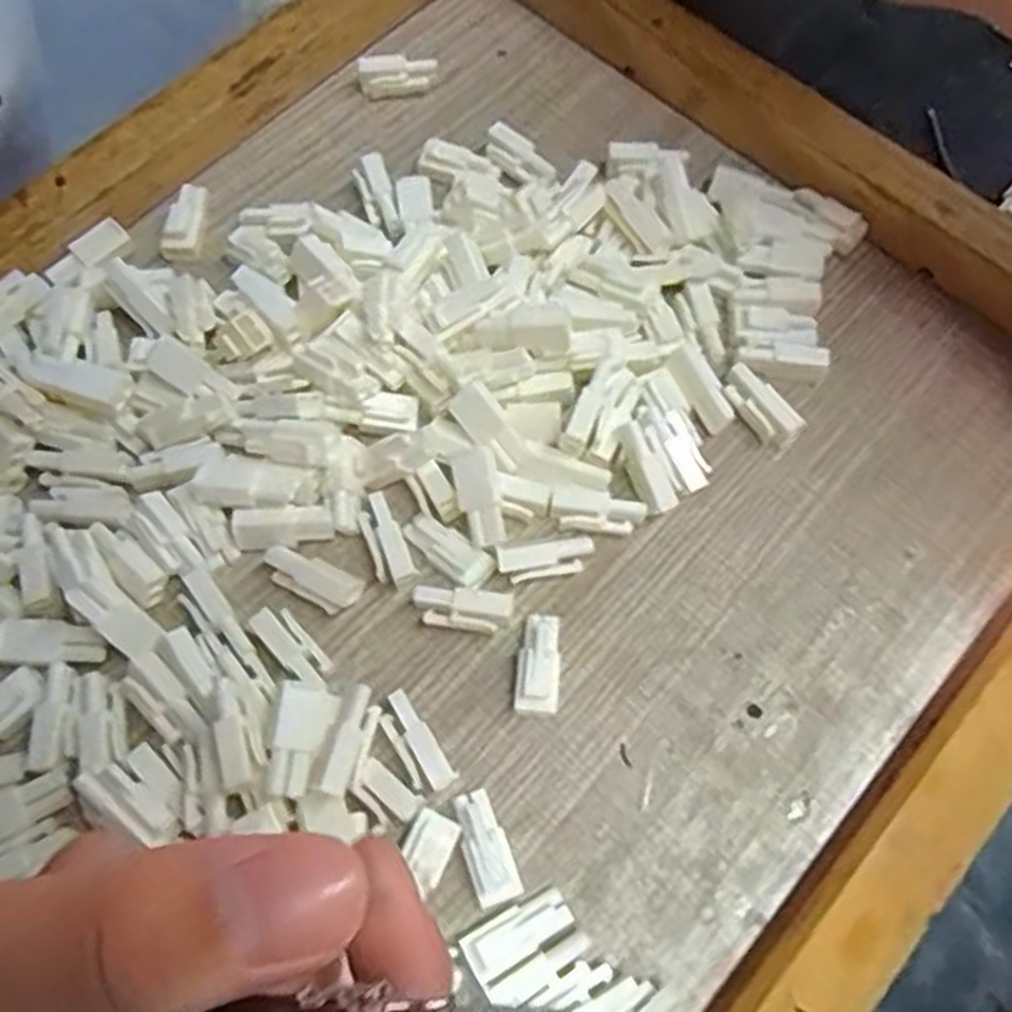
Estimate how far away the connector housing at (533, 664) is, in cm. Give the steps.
Opposite edges: (542, 614), (535, 715)
Actual size ≈ 2.5 cm
Apparent size = sqrt((542 - 535)^2 + (715 - 614)^2) = 101 px
Focal length ≈ 900 px
Distance from the camera = focal length * actual size / apparent size = 900 * 2.5 / 101 = 22.3 cm
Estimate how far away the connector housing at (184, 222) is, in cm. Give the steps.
Opposite edges: (191, 183), (177, 260)
Actual size ≈ 2.4 cm
Apparent size = sqrt((191 - 177)^2 + (260 - 183)^2) = 78 px
Distance from the camera = focal length * actual size / apparent size = 900 * 2.4 / 78 = 27.7 cm
